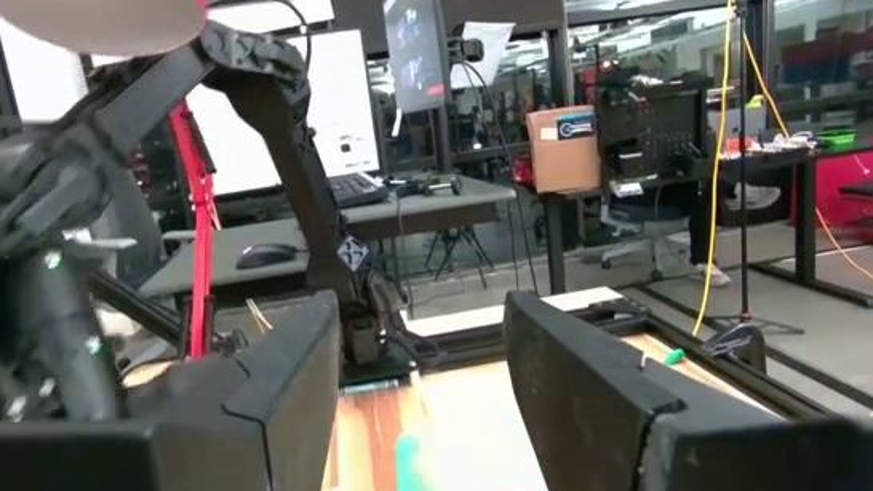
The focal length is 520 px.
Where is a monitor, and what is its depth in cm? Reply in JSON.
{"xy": [411, 7], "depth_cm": 115.5}
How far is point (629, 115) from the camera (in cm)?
212.1
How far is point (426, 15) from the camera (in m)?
1.06
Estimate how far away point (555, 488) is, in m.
0.08
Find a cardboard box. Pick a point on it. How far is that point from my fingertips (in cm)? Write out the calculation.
Where the fingertips would meet: pixel (431, 311), depth ~ 10.9 cm
Cardboard box: pixel (560, 127), depth ~ 224.5 cm
Ahead = object depth - fingertip depth = 224.5 - 10.9 = 213.6 cm
Right of the fingertips ~ 76.5 cm
Down from the fingertips ~ -43.6 cm
Total distance = sqrt(ahead**2 + right**2 + down**2) = sqrt(213.6**2 + 76.5**2 + (-43.6)**2) = 231.0 cm
